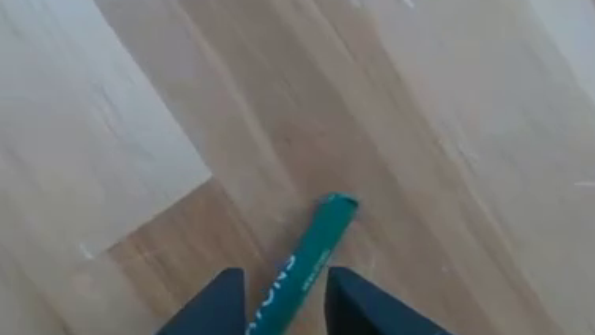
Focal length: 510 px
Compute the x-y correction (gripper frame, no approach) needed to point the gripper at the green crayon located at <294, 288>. Right: 0.004 m / down: 0.009 m.
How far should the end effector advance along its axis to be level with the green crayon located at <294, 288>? 0.015 m.
